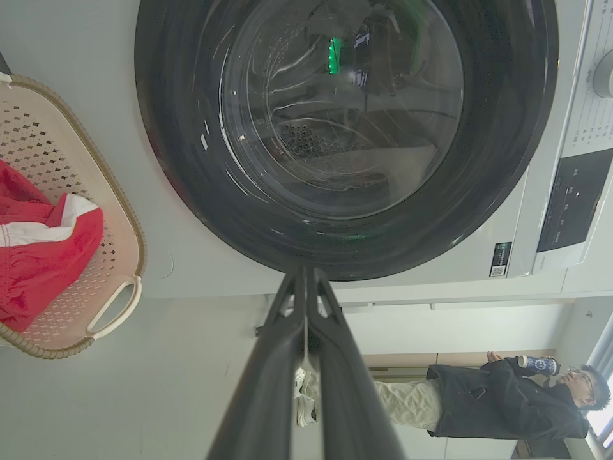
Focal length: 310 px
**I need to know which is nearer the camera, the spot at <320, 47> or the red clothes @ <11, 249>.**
the red clothes @ <11, 249>

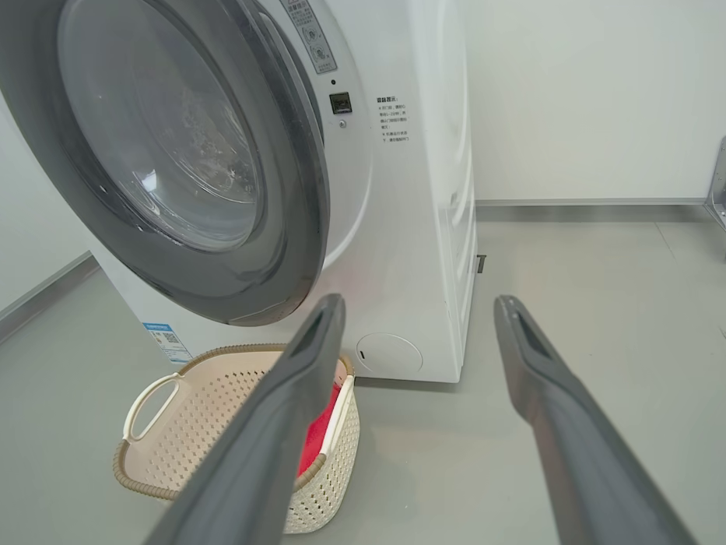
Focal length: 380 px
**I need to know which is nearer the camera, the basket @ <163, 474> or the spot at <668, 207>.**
the basket @ <163, 474>

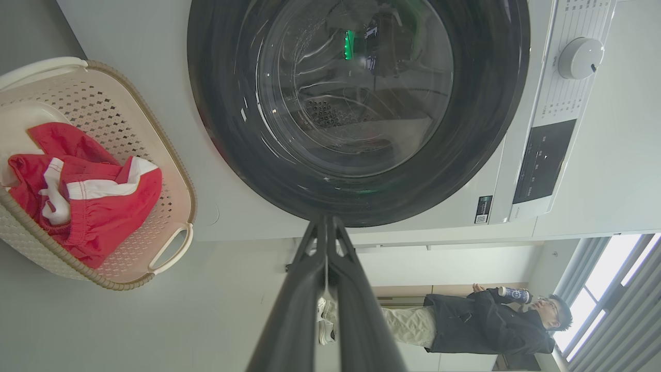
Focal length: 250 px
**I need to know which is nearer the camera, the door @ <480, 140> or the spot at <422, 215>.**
the door @ <480, 140>

